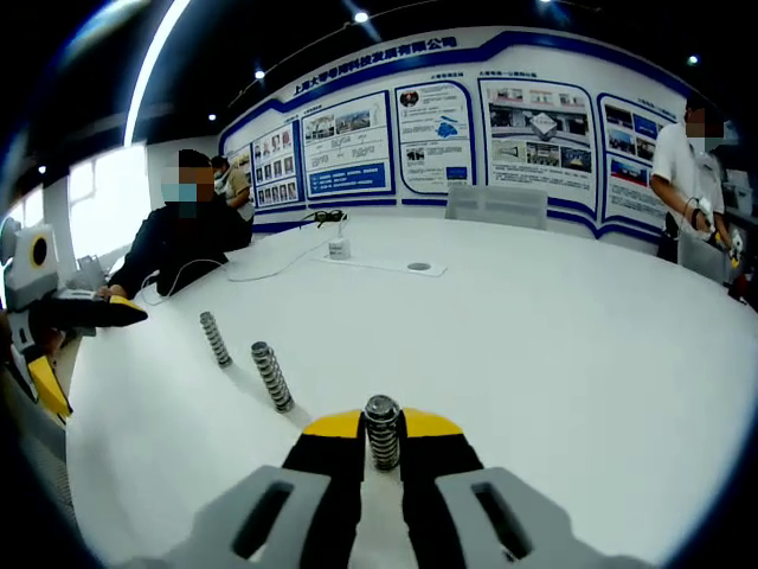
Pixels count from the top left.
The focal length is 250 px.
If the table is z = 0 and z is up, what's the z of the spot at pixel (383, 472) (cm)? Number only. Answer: 0.0
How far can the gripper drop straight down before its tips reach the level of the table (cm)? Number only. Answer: 3.6
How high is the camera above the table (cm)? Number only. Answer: 14.4
